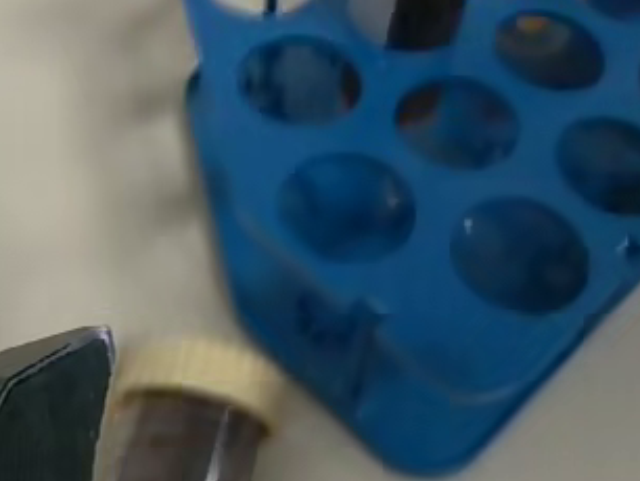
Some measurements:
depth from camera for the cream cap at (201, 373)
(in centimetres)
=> 16.1
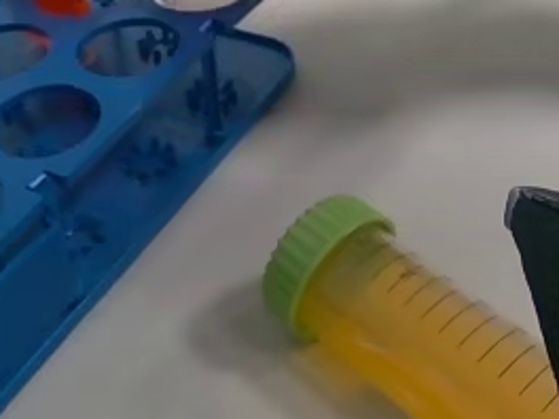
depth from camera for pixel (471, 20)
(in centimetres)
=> 29.8
